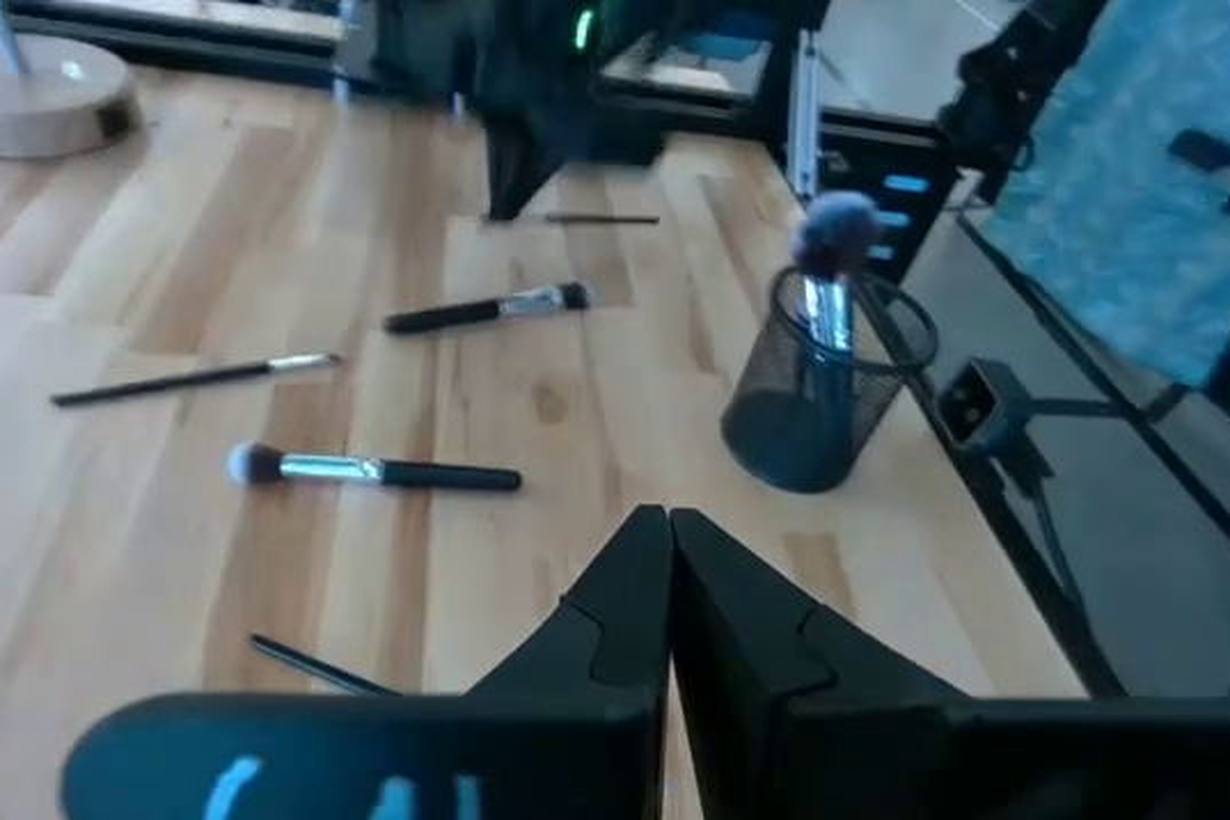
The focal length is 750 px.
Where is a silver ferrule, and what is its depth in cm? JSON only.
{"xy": [337, 468], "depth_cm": 36.7}
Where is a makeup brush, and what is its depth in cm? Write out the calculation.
Pixel: (262, 466)
Endpoints: (227, 463), (511, 470)
Span in the image = sqrt((511 - 227)**2 + (470 - 463)**2) = 284 px
Physical span ~ 13.6 cm
Distance from the camera = focal length * physical span / span in the image = 750 * 13.6 / 284 = 35.9 cm
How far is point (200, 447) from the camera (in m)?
0.368
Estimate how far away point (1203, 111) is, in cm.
199.1
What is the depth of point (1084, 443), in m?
1.873
